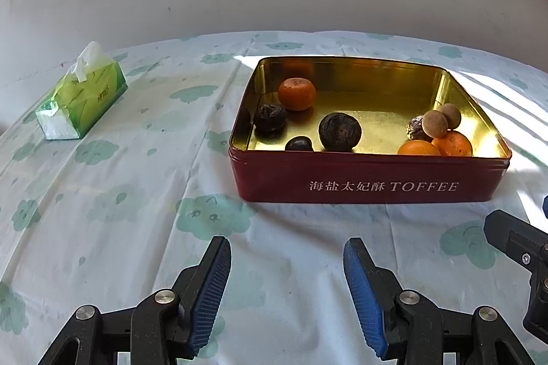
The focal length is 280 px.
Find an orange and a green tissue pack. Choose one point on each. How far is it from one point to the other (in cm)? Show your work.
Orange: pixel (297, 94), depth ≈ 29.2 cm
Green tissue pack: pixel (81, 98), depth ≈ 29.3 cm
Difference in the image plane ≈ 28.9 cm
Depth difference = 29.3 − 29.2 = 0.1 cm
Straight-line distance = √(difference in the image plane² + depth difference²) = √(28.9² + 0.1²) = 28.9 cm
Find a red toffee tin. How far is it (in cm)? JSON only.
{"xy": [368, 184], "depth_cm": 19.8}
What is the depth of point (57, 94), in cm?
27.6
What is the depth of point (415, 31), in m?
0.600
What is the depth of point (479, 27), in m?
0.550
